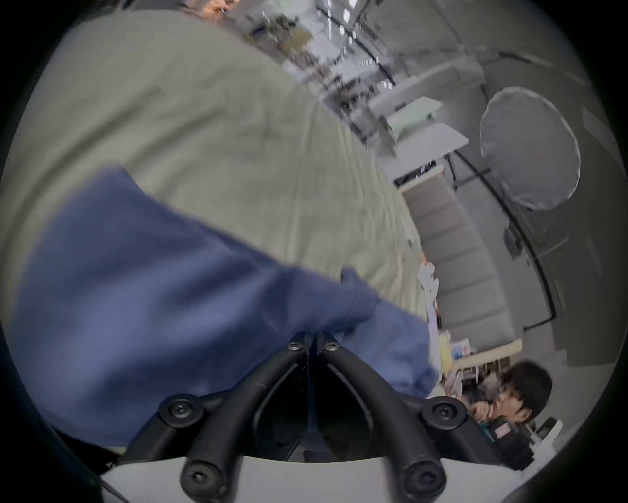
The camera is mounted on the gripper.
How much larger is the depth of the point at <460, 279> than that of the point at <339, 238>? Seen from the camera, the point at <460, 279> lies further off than the point at <339, 238> by about 16.1 inches.
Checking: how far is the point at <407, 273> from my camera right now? Judging by eye, the point at <407, 273> is 20.4 inches from the camera.
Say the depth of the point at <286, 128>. Judging by eye, the point at <286, 128> is 11.4 inches from the camera.
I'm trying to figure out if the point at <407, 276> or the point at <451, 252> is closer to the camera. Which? Looking at the point at <407, 276> and the point at <451, 252>, what sits nearer the lens is the point at <407, 276>.
